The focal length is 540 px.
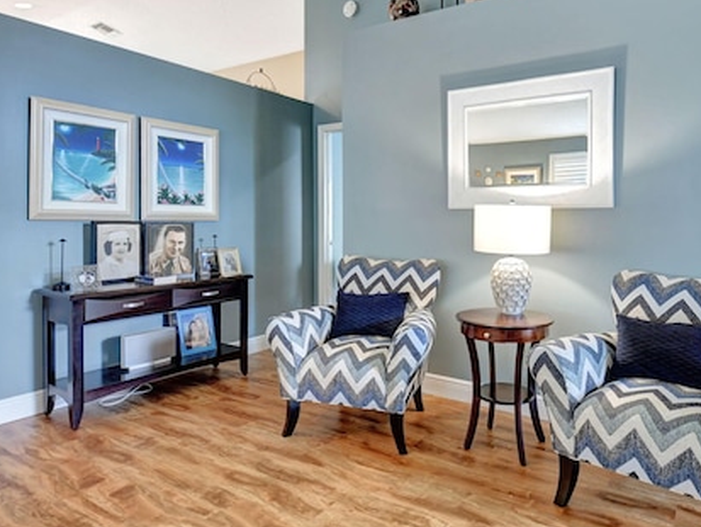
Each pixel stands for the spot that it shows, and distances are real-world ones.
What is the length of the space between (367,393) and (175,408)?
141 cm

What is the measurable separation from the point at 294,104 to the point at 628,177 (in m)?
3.26

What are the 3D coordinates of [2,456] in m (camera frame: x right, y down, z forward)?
(-1.67, 0.94, 2.87)

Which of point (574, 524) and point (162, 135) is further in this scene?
point (162, 135)

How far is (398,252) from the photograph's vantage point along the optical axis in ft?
11.9

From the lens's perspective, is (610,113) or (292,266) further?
(292,266)

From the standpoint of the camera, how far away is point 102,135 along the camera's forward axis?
3.73 meters

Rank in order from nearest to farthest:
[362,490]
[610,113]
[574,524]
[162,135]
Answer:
[574,524], [362,490], [610,113], [162,135]

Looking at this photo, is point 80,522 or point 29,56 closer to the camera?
point 80,522

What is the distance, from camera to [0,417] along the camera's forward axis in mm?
3345

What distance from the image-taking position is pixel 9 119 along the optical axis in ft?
11.0

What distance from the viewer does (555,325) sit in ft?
9.66

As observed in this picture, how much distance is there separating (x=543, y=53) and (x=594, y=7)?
0.34 metres

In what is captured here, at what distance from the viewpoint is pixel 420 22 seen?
3.50 metres

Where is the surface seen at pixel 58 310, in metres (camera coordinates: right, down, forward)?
(-1.65, 0.27, 3.35)

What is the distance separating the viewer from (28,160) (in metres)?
3.41

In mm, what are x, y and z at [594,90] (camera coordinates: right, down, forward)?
(1316, -927, 2746)

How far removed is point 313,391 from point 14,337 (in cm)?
185

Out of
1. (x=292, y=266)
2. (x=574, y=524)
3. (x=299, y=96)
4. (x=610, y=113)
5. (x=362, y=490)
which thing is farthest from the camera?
(x=299, y=96)

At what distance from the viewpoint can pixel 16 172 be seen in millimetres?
3380

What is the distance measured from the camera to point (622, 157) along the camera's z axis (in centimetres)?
269

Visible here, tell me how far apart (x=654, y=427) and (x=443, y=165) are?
208 centimetres

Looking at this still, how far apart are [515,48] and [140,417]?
122 inches
